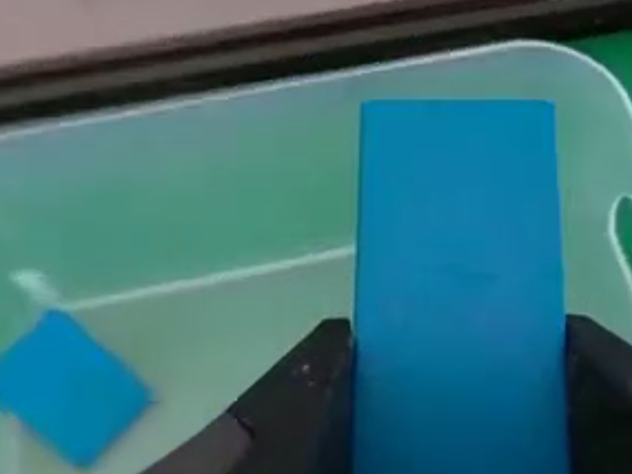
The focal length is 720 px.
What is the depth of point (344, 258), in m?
0.245
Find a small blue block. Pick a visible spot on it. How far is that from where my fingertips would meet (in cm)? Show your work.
Where the fingertips would meet: pixel (451, 364), depth ≈ 11.0 cm
Small blue block: pixel (63, 384), depth ≈ 20.3 cm
Ahead = object depth - fingertip depth = 20.3 - 11.0 = 9.3 cm
Right of the fingertips ≈ -10.1 cm
Down from the fingertips ≈ 2.2 cm
Distance = sqrt(ahead^2 + right^2 + down^2) = sqrt(9.3^2 + (-10.1)^2 + 2.2^2) = 13.9 cm
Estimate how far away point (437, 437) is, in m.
0.090
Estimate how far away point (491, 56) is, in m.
0.181
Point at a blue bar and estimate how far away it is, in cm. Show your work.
Position in the image: (460, 277)
Edge pixels: (353, 313), (564, 313)
Apparent size = 564 - 353 = 211 px
Physical size ≈ 2.8 cm
Depth = focal length * physical size / apparent size = 720 * 2.8 / 211 = 9.6 cm
